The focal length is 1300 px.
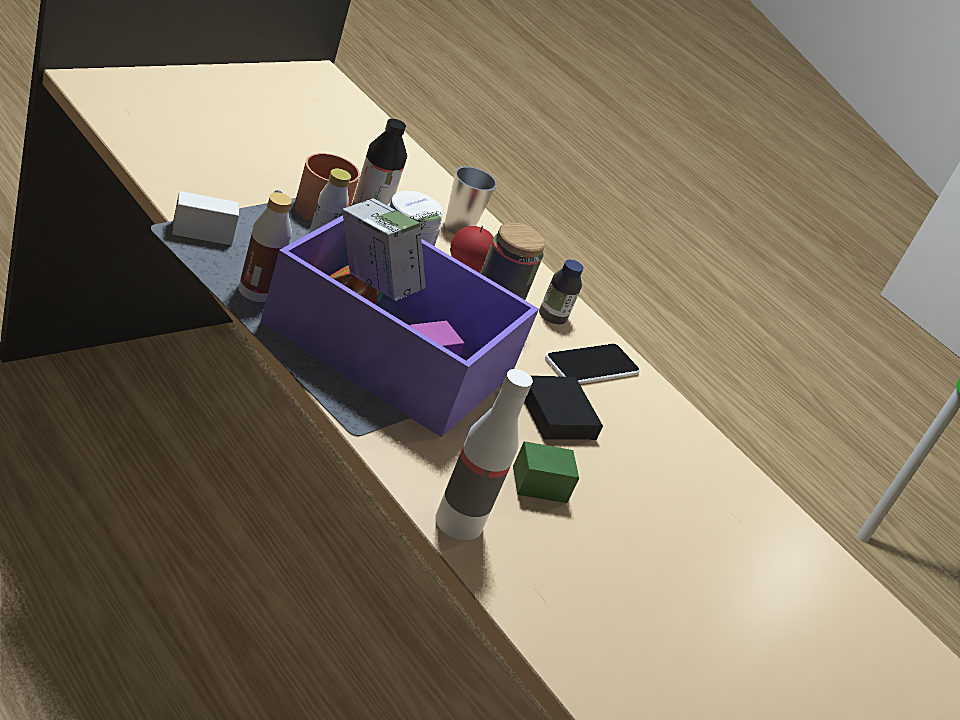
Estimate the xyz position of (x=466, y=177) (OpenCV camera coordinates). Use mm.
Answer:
(-22, -296, 2102)

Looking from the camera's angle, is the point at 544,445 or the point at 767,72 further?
the point at 767,72

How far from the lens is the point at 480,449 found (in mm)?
1471

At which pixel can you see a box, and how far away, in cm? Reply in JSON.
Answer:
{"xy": [545, 472], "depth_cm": 162.5}

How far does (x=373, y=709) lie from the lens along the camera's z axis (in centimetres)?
209.5

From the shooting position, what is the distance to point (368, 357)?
5.547 ft

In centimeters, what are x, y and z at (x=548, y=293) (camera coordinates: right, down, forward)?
(10.4, -10.1, 197.3)

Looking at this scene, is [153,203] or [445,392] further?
[153,203]

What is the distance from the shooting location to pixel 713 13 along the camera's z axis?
17.824 ft

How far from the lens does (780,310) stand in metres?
3.575

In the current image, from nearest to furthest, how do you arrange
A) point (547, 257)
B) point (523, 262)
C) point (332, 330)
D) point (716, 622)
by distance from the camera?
1. point (716, 622)
2. point (332, 330)
3. point (523, 262)
4. point (547, 257)

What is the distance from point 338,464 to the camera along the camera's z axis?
252.7 cm

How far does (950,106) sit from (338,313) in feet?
11.568

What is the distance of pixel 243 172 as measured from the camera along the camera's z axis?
2054mm

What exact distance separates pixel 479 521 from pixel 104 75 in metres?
1.105

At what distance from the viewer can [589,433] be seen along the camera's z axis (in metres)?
1.773

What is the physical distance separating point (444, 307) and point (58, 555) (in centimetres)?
81.6

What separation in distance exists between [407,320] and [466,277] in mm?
121
